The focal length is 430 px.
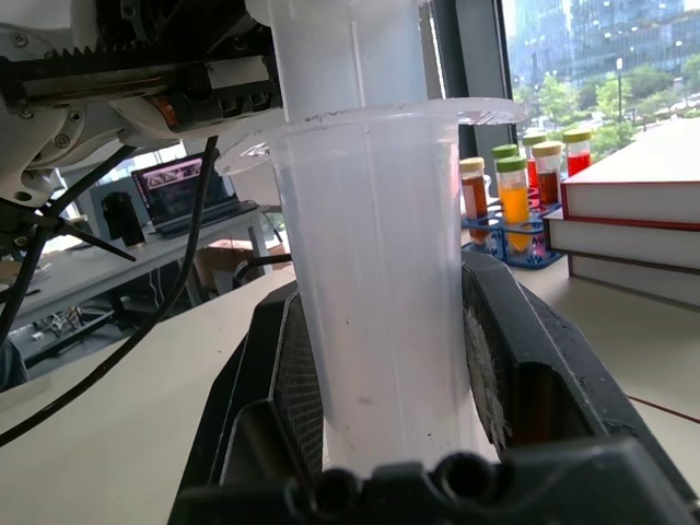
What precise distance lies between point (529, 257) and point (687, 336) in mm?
179

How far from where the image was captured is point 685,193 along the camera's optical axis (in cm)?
32.5

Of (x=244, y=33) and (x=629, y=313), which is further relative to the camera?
(x=629, y=313)

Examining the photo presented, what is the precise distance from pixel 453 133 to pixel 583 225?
14.99 inches

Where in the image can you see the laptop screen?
(187, 176)

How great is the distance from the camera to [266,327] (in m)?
0.077

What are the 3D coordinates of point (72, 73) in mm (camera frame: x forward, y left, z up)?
(96, 62, 43)

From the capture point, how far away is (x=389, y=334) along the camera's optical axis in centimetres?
7.9

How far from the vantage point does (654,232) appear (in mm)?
345

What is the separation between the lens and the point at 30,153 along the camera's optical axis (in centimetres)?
17.6

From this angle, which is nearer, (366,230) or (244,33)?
(366,230)

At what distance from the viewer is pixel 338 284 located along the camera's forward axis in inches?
3.08

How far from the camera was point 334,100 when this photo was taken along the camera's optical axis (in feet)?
0.244

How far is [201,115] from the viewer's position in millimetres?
117

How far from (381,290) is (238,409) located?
0.102 feet

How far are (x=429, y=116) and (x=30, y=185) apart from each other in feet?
0.639

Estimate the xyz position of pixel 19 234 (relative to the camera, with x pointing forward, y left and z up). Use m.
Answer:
(0.205, 0.159, 0.014)

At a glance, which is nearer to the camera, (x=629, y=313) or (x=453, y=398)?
(x=453, y=398)
